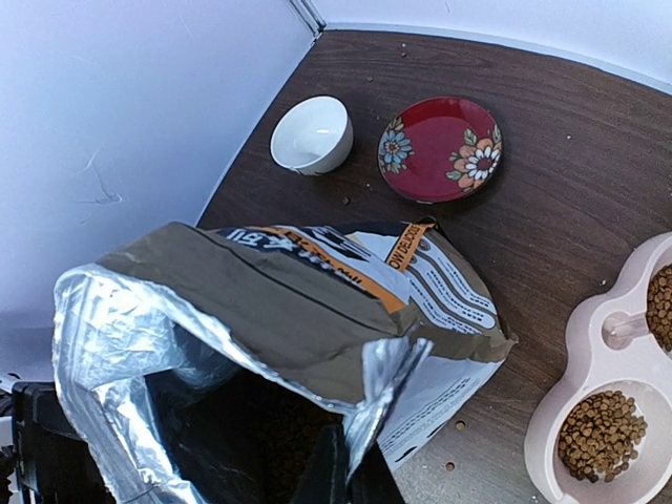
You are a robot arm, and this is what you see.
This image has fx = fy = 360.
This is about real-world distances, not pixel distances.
<question>The spot at x=394, y=214 to the spot at x=117, y=183, how far?</question>
<answer>approximately 44.7 centimetres</answer>
<question>Let me check the distance from the spot at x=149, y=253 to the spot at x=185, y=176.</question>
<answer>approximately 57.3 centimetres</answer>
<question>What's the straight distance from the spot at x=239, y=127 over to the spot at x=607, y=173?</question>
<answer>approximately 61.3 centimetres</answer>
